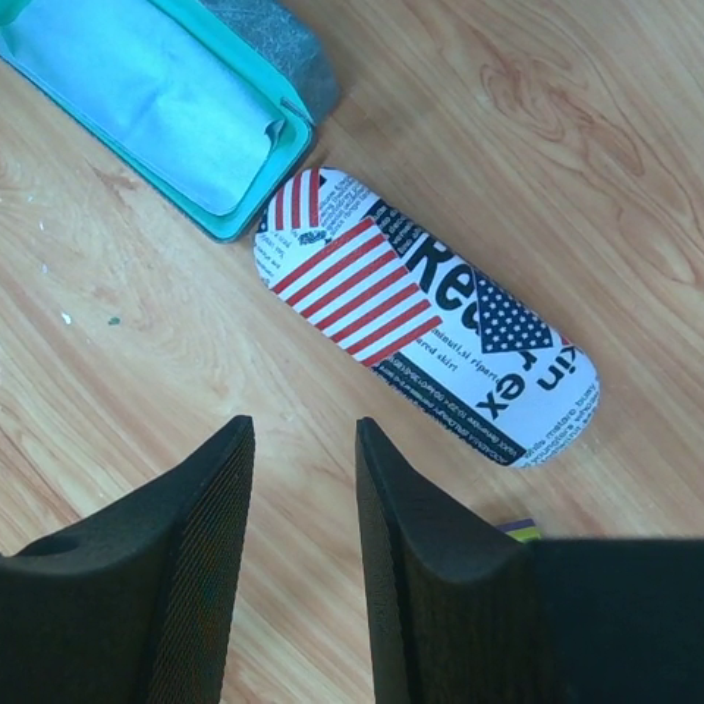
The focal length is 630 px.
### from the fingertips, is the pale blue cloth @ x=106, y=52 under 100 millimetres away
Answer yes or no.
No

